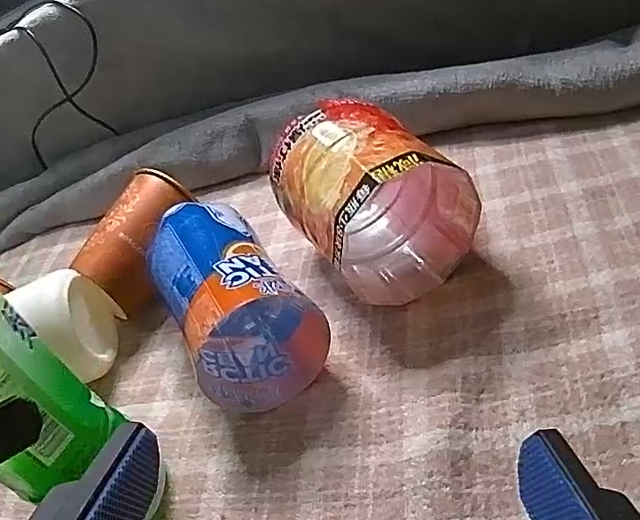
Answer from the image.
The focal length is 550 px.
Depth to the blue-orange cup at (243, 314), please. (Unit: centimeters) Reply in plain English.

From the lens, the blue-orange cup at (243, 314) is about 22.6 cm away.

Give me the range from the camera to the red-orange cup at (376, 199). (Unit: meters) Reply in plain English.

Along the camera's viewing axis, the red-orange cup at (376, 199) is 0.237 m out.

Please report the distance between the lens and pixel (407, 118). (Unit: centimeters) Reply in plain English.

In camera coordinates, pixel (407, 118) has a depth of 38.0 cm.

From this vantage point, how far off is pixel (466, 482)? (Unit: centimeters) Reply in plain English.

Pixel (466, 482) has a depth from the camera of 19.5 cm.

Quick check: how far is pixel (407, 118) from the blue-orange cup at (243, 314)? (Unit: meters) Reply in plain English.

The distance of pixel (407, 118) from the blue-orange cup at (243, 314) is about 0.219 m.

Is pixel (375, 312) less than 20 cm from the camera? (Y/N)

N

